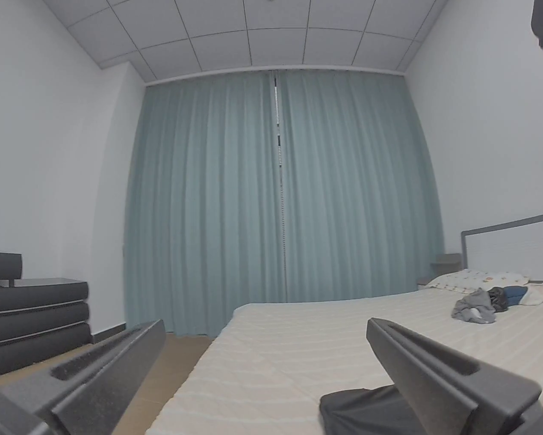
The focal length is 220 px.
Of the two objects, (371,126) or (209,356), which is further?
(371,126)

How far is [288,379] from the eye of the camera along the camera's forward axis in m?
0.545

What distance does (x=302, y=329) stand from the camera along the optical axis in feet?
3.327

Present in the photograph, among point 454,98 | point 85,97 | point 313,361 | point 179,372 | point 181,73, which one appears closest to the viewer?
point 313,361

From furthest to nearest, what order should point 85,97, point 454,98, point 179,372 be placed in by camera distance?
point 85,97, point 454,98, point 179,372

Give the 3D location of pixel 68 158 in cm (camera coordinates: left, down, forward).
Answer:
(199.4, -58.2, 164.7)

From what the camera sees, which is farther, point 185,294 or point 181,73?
point 181,73

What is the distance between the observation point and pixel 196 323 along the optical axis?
1.897 meters

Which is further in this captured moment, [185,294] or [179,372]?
[185,294]

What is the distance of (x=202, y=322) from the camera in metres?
1.896

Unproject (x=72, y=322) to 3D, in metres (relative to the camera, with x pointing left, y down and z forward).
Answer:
(1.608, 0.854, 1.295)

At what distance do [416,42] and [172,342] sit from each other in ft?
13.084

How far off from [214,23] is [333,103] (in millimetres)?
1480

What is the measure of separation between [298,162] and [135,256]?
74.64 inches

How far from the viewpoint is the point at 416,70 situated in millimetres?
2039

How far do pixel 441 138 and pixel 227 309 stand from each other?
106.73 inches

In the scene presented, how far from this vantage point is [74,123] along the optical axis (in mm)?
1679

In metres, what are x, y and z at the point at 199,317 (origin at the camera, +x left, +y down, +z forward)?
(0.662, 0.935, 1.903)

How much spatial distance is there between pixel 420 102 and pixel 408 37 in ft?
2.465

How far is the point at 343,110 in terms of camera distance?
2.239 metres

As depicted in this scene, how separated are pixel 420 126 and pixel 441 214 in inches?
40.90

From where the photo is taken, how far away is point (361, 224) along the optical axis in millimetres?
2004

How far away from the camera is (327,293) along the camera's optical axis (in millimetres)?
1895
